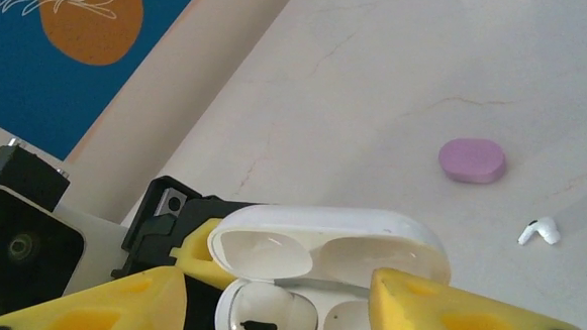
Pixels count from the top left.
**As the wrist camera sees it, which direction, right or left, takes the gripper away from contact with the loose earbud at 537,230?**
Left

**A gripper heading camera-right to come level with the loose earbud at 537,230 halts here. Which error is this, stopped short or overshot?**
Stopped short

